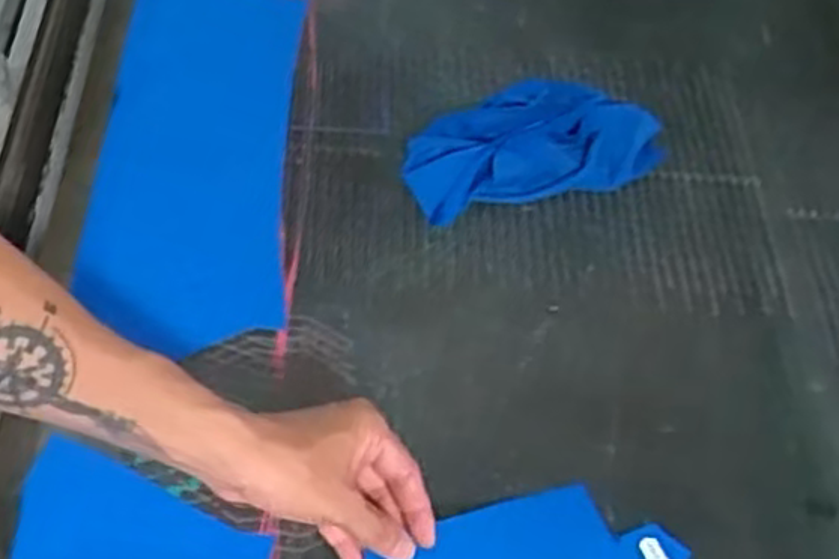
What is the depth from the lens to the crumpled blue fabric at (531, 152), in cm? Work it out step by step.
Edge pixels: (402, 177), (660, 123)
Real size parallel to the image plane ≈ 20.6 cm
Apparent size = √((660 − 402)² + (177 − 123)²) = 264 px
Focal length ≈ 980 px
Depth = focal length × real size / apparent size = 980 × 20.6 / 264 = 76.5 cm
